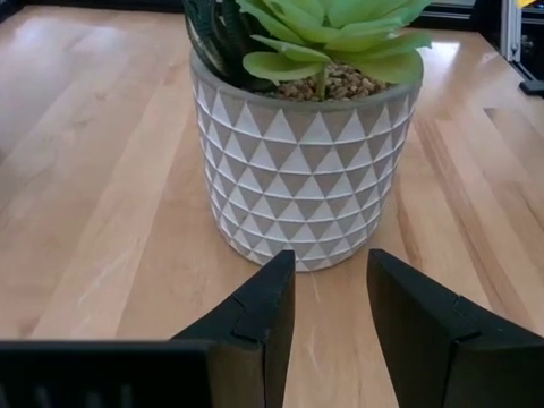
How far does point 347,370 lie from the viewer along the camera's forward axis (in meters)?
0.200

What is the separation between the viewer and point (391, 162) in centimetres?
20.4

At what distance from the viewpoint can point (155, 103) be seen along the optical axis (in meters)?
0.395

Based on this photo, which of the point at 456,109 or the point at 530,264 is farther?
the point at 456,109

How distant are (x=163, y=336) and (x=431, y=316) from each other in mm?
185

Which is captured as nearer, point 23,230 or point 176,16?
point 23,230

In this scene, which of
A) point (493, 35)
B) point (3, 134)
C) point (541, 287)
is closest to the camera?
point (541, 287)

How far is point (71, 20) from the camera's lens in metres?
0.548

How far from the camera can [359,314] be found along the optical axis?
0.224 metres

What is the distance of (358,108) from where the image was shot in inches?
6.37

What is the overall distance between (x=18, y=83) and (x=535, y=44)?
73.8 centimetres

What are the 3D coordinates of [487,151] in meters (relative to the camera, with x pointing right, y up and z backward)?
(0.214, 0.052, -0.347)

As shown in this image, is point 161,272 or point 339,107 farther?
point 161,272

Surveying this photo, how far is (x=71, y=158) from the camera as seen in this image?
32.9 centimetres

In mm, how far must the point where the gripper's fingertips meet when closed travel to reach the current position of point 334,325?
124

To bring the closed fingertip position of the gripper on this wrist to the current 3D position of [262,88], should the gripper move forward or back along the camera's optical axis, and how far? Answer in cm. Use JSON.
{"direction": "forward", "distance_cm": 6.6}

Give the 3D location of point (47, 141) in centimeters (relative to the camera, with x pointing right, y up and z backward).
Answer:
(-20.2, 5.7, -34.5)

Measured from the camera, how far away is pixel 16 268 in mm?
248

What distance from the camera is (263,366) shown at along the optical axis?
0.062m

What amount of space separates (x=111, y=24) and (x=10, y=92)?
203 millimetres

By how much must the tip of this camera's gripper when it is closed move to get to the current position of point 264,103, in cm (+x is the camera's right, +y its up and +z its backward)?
(-2.1, 6.4, -5.4)

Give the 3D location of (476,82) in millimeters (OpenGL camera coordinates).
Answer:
(263, 156, -452)

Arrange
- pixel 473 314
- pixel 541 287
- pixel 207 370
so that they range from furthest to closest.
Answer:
pixel 541 287 > pixel 473 314 > pixel 207 370

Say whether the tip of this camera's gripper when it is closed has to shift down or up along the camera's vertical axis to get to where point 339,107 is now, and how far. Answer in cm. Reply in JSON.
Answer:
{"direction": "up", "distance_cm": 6.3}

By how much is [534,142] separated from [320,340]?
1.049 ft

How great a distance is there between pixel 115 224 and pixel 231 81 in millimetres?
154
